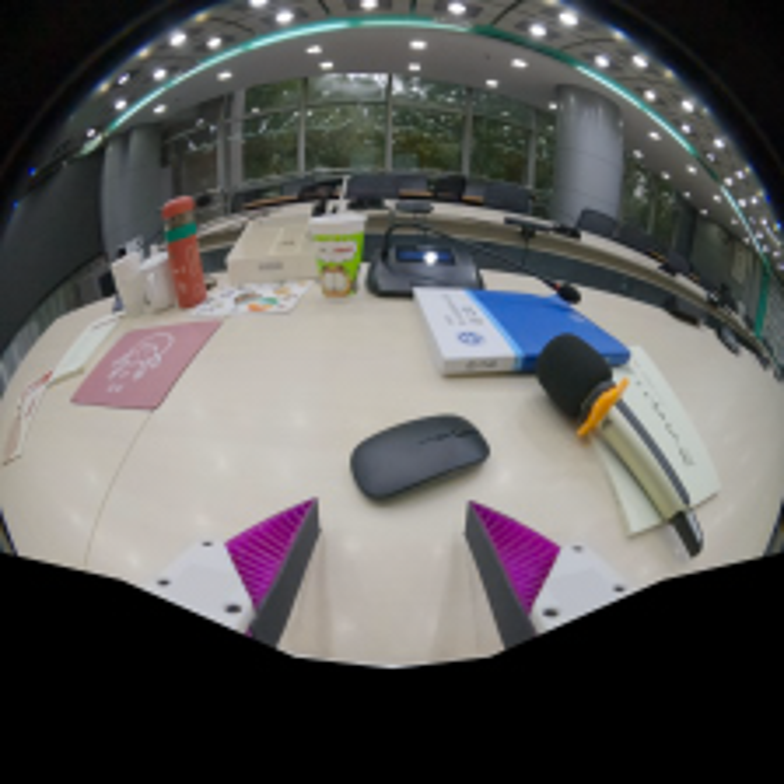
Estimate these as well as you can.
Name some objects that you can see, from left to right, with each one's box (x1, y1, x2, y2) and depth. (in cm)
white mug: [140, 252, 175, 312]; 44.3 cm
red bottle: [161, 196, 206, 308]; 37.9 cm
colorful sticker sheet: [192, 280, 312, 318]; 49.3 cm
beige box: [228, 214, 318, 287]; 54.8 cm
green and white carton: [308, 210, 368, 301]; 40.1 cm
black computer mouse: [350, 416, 490, 500]; 22.1 cm
black conference device: [350, 192, 385, 210]; 145.9 cm
black conference device: [368, 220, 483, 298]; 50.2 cm
blue and white book: [413, 287, 630, 374]; 36.3 cm
black conference device: [504, 217, 581, 238]; 136.7 cm
microphone with black foam: [536, 332, 704, 556]; 25.1 cm

